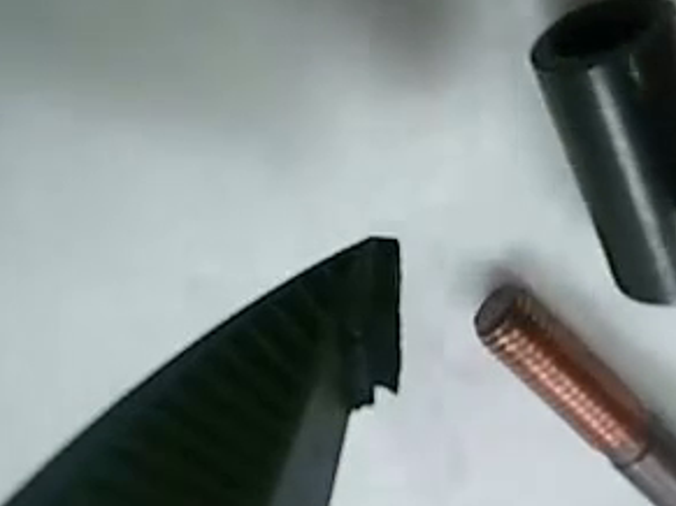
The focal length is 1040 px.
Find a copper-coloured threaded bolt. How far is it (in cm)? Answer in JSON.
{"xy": [519, 326], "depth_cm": 14.0}
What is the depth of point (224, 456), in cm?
9.3
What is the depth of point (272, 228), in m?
0.14
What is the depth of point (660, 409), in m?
0.16
